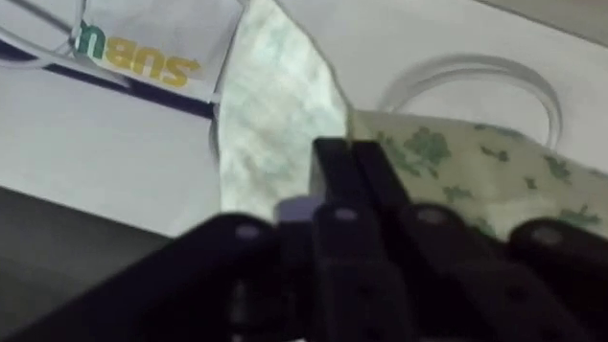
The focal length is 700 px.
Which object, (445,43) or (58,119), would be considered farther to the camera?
(58,119)

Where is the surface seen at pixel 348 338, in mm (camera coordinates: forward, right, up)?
(91, 5, -21)

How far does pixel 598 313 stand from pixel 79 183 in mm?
602

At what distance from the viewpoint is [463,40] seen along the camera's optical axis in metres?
0.552

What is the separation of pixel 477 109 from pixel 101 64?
314mm

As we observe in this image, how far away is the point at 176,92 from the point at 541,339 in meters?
0.519

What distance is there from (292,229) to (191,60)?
1.492ft

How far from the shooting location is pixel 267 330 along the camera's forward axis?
0.127 metres

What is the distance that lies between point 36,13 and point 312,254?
0.499 metres

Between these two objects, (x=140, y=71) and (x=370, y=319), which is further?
(x=140, y=71)

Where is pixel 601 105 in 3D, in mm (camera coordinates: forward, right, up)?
(588, 234, 53)

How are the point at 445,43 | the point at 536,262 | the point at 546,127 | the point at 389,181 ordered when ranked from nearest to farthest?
1. the point at 536,262
2. the point at 389,181
3. the point at 445,43
4. the point at 546,127

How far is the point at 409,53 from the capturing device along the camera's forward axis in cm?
56.0

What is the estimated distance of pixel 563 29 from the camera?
1.787 ft

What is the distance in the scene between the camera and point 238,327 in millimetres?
126

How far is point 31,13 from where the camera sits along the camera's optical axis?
54.6cm

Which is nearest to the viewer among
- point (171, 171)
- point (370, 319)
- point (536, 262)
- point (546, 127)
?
point (370, 319)

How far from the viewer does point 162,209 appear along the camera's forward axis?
0.678 meters

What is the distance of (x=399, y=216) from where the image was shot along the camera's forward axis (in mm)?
134

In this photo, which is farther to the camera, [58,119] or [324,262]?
[58,119]

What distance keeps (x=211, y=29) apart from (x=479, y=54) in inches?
8.28

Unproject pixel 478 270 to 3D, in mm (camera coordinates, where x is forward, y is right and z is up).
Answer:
(109, 25, -14)

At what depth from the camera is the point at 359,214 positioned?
13.1 cm
